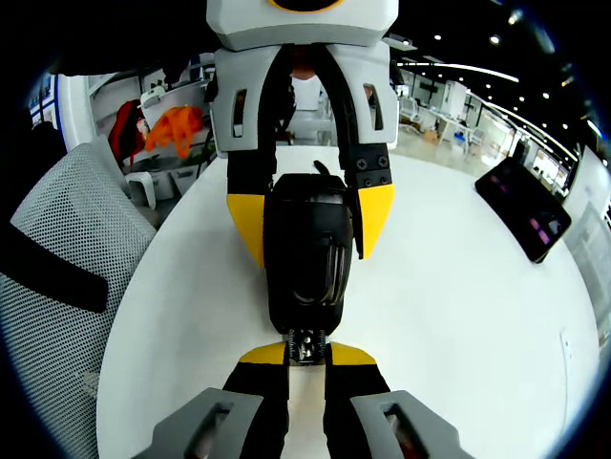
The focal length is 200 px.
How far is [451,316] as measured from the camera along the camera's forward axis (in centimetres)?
14.1

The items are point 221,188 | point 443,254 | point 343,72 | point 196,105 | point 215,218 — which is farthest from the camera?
point 196,105

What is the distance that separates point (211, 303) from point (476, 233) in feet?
1.11

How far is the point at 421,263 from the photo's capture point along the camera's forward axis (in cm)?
18.4

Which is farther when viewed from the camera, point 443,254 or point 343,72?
point 443,254

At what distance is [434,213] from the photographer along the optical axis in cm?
24.2

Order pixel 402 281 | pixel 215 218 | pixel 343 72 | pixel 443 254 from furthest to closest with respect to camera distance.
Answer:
1. pixel 215 218
2. pixel 443 254
3. pixel 402 281
4. pixel 343 72

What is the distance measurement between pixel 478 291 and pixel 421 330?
3.79 inches

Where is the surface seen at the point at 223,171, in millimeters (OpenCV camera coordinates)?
(-146, -125, 316)

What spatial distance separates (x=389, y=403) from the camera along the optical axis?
47 mm

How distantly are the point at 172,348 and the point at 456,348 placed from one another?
0.23 m

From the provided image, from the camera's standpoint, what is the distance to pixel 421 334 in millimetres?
134

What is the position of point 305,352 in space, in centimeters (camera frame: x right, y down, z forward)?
(-0.2, 6.7, 11.2)

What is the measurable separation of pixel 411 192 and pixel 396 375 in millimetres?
255

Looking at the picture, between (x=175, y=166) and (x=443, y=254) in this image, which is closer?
(x=443, y=254)

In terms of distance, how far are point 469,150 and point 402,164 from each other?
4.62 meters

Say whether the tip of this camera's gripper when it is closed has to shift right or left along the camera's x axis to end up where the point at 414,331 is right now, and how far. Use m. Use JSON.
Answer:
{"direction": "right", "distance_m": 0.082}

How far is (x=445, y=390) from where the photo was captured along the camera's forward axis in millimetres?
97

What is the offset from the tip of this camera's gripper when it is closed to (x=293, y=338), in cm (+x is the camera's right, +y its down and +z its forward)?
(-1.3, -0.2, -0.8)

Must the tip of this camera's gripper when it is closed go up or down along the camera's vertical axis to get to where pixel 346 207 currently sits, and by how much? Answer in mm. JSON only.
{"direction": "up", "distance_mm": 79}

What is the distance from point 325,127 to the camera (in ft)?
2.99

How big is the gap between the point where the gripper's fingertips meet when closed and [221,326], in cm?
7.1

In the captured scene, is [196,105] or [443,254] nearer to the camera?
[443,254]

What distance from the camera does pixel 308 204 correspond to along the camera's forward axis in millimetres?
95

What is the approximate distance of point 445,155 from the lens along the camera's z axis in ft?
8.17

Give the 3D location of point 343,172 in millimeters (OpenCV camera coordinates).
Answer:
(61, -122, 331)

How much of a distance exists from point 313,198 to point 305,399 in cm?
12.4
